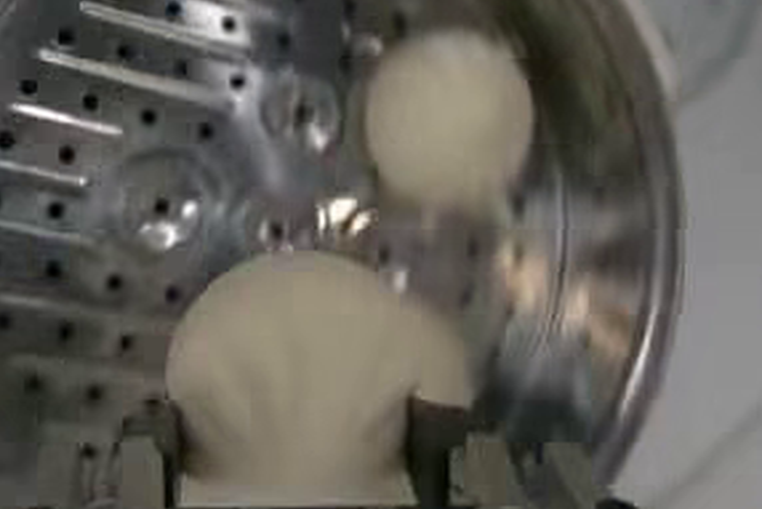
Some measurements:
Along the viewing direction, how far away is the steamer seen at (115, 118)?
357 millimeters.

Does a 40 millimeters opening suffice to grasp the loose baozi seen at (448, 113) across its width?
No.

The loose baozi seen at (448, 113) to the steamer seen at (115, 118), how far?
135 millimeters.

Could you estimate how far the loose baozi seen at (448, 113) is from the camera?
357 millimeters.

